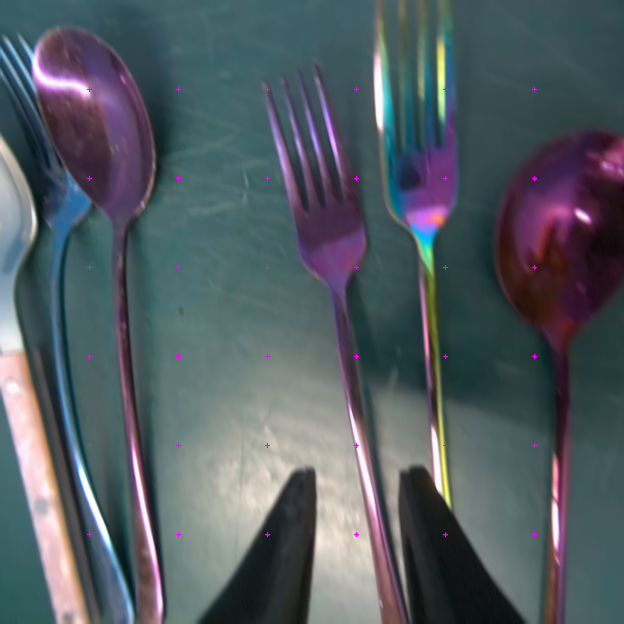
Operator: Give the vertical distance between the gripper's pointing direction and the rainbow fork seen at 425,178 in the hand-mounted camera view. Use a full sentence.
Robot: For the arm to point straight at the rainbow fork seen at 425,178, its up/down shift in the gripper's own frame is 7.1 cm up.
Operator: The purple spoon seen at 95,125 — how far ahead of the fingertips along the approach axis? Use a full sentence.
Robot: The approach depth from the fingertips to the purple spoon seen at 95,125 is about 6.1 cm.
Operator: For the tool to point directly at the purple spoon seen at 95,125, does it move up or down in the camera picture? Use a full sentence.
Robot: To face the purple spoon seen at 95,125 head-on, the arm should shift in its camera frame up.
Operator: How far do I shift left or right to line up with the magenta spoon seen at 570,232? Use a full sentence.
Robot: Measured left/right from the fingertips, the magenta spoon seen at 570,232 sits 5.4 cm right.
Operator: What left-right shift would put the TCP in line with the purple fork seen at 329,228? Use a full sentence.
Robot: Seen from the wrist camera, the purple fork seen at 329,228 is offset from the fingertips by 1.2 cm left.
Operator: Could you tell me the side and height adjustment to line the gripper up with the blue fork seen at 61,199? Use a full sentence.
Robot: The alignment correction needed for the blue fork seen at 61,199 in the tool frame is 11.4 cm left and 6.1 cm up.
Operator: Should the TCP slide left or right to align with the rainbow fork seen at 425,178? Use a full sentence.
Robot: Relative to the gripper, the rainbow fork seen at 425,178 is on the right.
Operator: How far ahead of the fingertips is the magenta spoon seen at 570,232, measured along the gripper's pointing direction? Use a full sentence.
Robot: Moving straight along its axis, the tool tip reaches the level of the magenta spoon seen at 570,232 after 3.0 cm.
